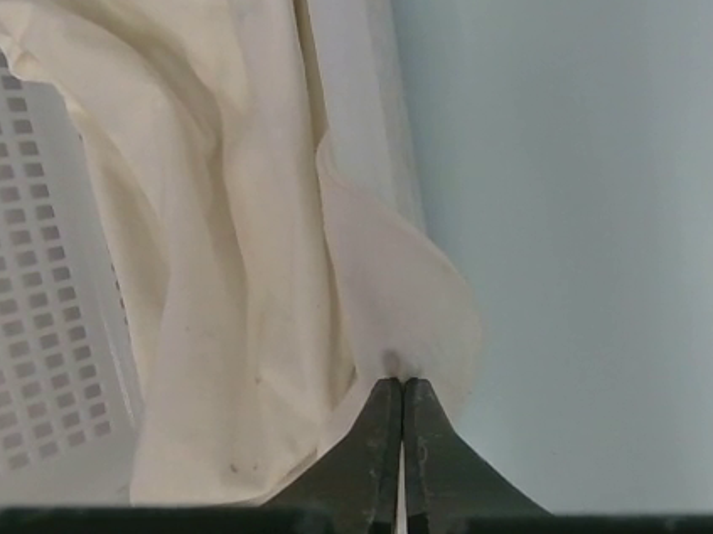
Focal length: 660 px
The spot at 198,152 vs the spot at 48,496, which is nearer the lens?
spot at 198,152
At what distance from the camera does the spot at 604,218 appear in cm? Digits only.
22.2
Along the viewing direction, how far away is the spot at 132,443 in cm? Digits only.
36.0
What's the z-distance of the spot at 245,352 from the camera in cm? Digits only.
23.6
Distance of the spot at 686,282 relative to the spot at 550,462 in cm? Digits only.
8.7
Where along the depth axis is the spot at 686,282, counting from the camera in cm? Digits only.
21.2
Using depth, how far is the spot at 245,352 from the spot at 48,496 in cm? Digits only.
16.7
